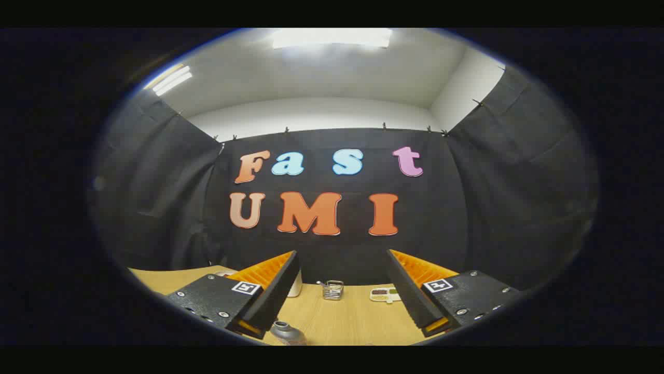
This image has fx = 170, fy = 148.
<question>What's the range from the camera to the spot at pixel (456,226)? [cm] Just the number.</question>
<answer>88.8</answer>
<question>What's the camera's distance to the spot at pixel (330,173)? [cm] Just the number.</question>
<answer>105.7</answer>
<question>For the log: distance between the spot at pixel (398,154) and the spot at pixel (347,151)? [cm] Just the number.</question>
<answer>34.3</answer>
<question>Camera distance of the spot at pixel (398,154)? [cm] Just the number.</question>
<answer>106.0</answer>
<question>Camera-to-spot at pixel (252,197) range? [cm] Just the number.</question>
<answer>106.3</answer>
